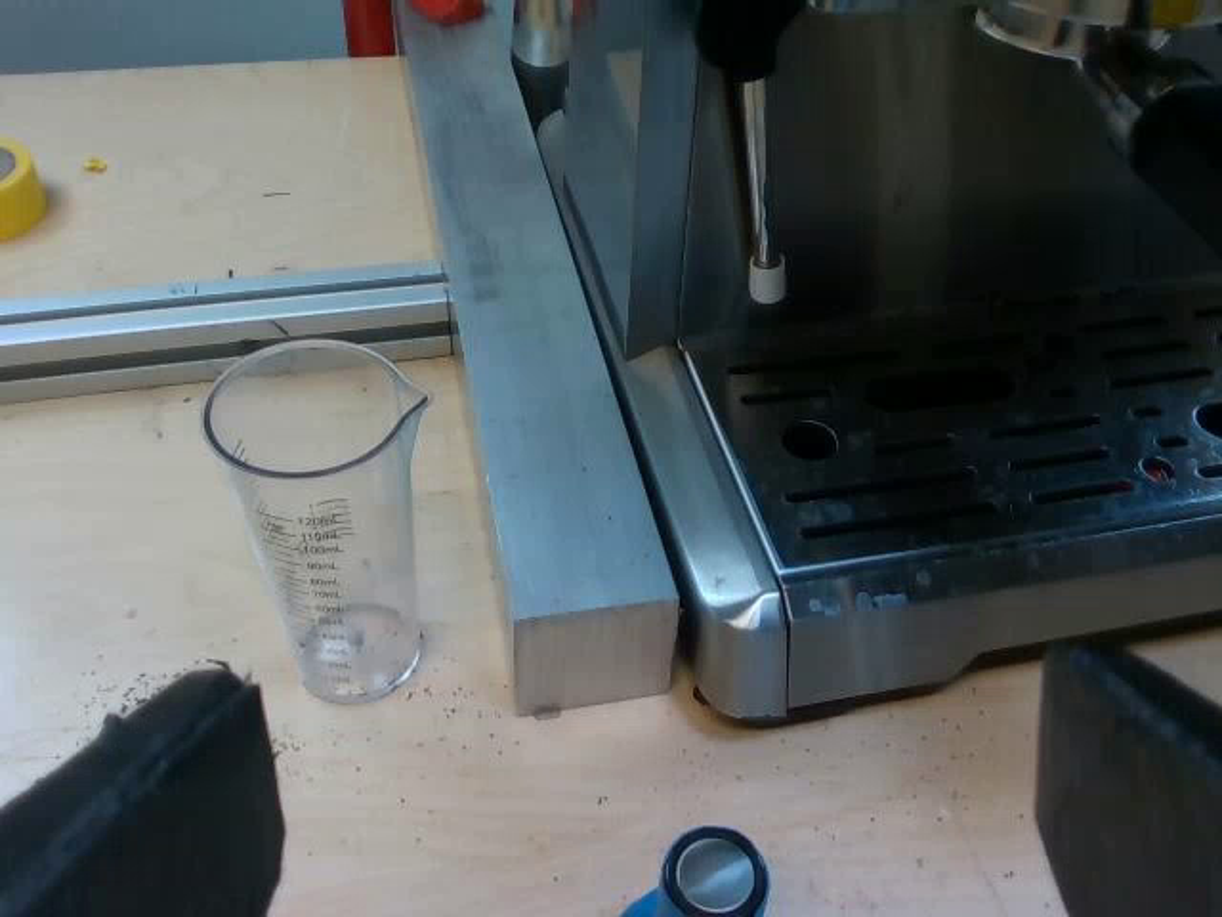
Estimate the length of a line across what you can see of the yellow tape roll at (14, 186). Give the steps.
Real span ≈ 4.3 cm
Edges: (24, 146), (24, 235)
Span in pixels = 235 − 146 = 89 px
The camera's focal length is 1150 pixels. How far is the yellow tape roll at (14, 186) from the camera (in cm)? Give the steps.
Depth = focal length × real span / span in pixels = 1150 × 4.3 / 89 = 55.6 cm
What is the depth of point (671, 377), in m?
0.412
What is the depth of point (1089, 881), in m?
0.108
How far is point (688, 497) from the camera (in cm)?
37.3
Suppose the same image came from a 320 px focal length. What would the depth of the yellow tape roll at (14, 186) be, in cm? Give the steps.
Depth = focal length × real span / span in pixels = 320 × 4.3 / 89 = 15.5 cm
